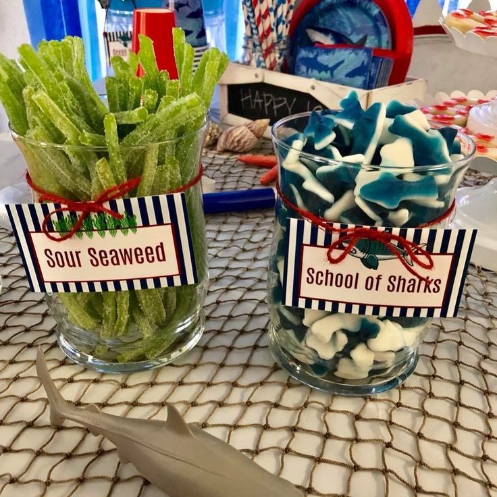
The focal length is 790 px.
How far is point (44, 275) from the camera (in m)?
0.487
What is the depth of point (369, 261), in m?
0.459
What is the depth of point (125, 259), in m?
0.477
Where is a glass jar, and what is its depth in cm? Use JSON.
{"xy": [342, 333], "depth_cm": 47.3}
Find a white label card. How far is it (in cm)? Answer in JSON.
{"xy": [375, 273], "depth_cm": 46.1}
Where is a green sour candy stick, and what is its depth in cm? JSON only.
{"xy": [166, 121], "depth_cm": 44.5}
